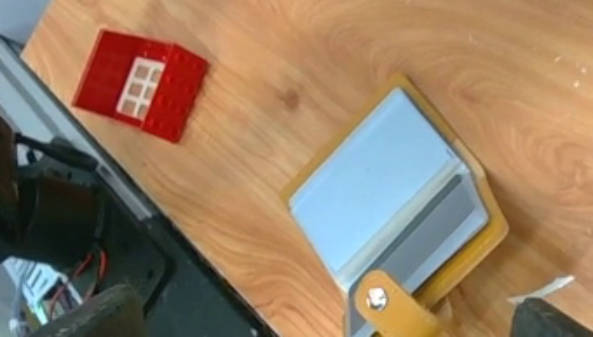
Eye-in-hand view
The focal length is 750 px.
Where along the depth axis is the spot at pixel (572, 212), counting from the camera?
It's about 0.339 m away.
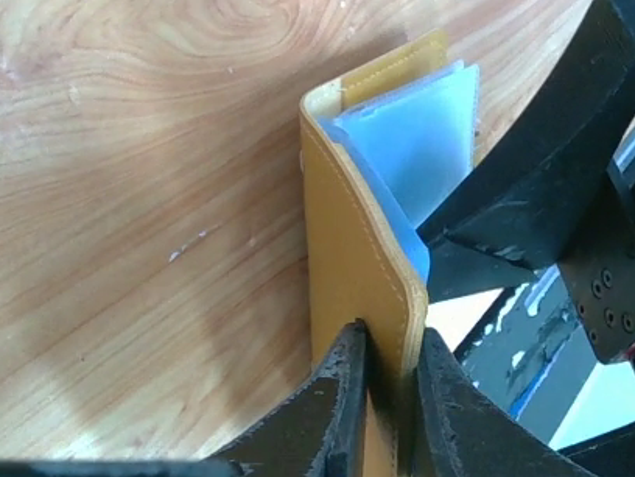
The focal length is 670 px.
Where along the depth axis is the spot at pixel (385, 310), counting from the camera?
It's about 0.131 m away.
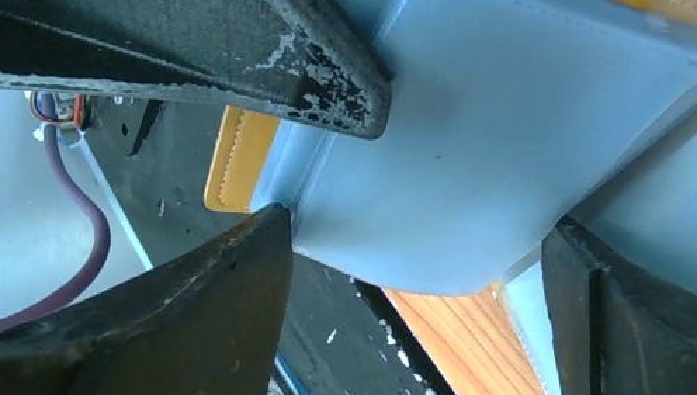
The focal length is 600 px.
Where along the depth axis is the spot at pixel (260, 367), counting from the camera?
It's about 0.130 m away.
